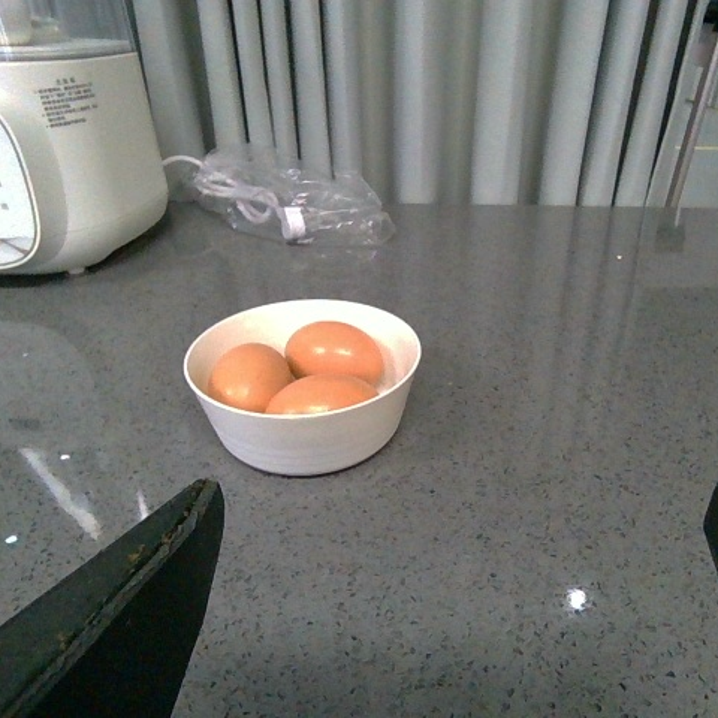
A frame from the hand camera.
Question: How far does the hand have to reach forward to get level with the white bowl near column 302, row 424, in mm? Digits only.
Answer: 136

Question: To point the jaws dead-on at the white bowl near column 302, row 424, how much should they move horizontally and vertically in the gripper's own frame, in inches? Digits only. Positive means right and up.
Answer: -2.1, -3.2

